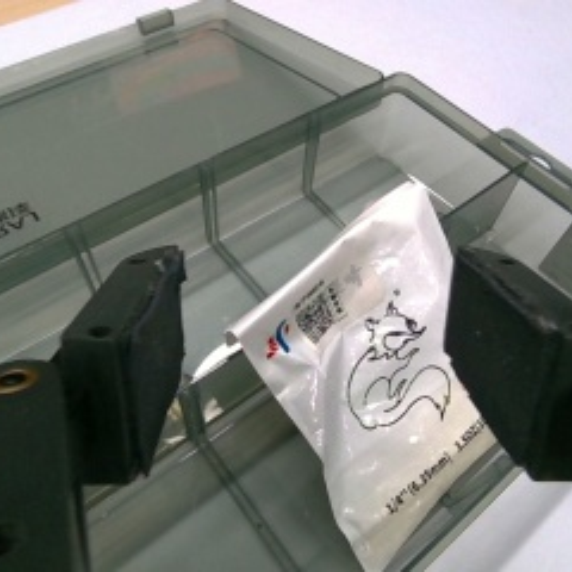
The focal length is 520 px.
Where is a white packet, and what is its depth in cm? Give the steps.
Location: (342, 339)
Opposite edges: (322, 254), (454, 478)
Apparent size = sqrt((454 - 322)^2 + (478 - 254)^2) = 260 px
Actual size ≈ 7.5 cm
Distance from the camera = focal length * actual size / apparent size = 520 * 7.5 / 260 = 15.0 cm
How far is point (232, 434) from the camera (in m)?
0.161
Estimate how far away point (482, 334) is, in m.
0.095
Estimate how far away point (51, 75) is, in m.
0.251
